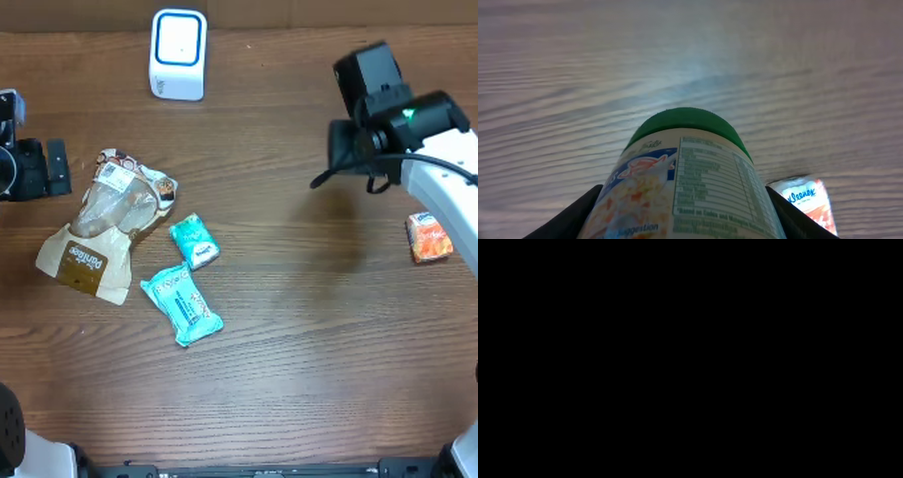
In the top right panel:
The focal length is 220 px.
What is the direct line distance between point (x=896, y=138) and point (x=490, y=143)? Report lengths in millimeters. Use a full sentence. The vector from point (x=896, y=138) to point (x=490, y=143) has a length of 447 mm.
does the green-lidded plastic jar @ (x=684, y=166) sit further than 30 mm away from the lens Yes.
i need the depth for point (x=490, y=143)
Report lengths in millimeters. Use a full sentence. Point (x=490, y=143) appears at a camera distance of 228 mm.
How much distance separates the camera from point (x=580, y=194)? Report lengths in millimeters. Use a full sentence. Point (x=580, y=194) lies at roughly 231 mm from the camera.
